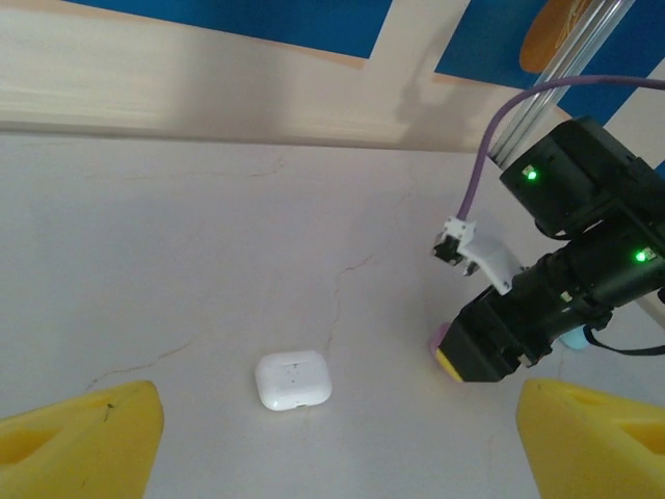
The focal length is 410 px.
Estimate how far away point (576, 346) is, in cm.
47.7
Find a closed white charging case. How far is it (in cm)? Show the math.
Position in the image: (294, 379)
Edge pixels: (257, 385), (328, 373)
Size in the image = √((328 - 257)² + (385 - 373)²) = 72 px
Actual size ≈ 5.7 cm
Depth = focal length × actual size / size in the image = 410 × 5.7 / 72 = 32.5 cm
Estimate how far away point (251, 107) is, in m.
0.551
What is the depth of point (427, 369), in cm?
38.8
